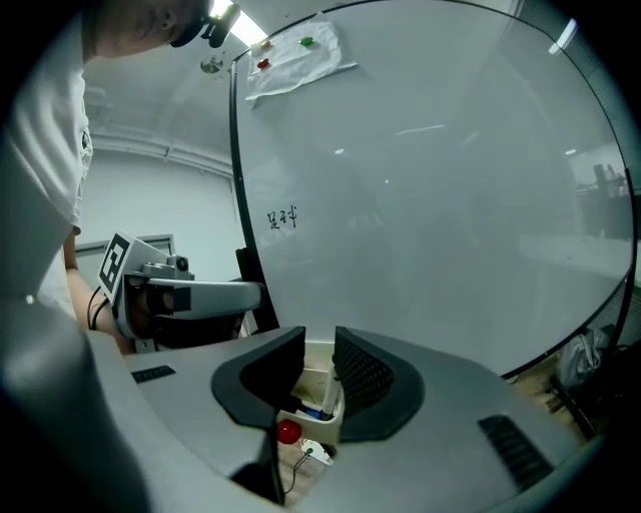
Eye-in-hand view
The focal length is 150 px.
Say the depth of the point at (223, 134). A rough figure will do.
It's 80 inches away.
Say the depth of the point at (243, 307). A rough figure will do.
It's 5 inches away.
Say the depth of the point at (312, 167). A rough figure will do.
It's 7 inches away.
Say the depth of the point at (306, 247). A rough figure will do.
It's 8 inches away.
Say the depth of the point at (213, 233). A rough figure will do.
It's 81 inches away.
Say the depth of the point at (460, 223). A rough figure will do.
It's 5 inches away.
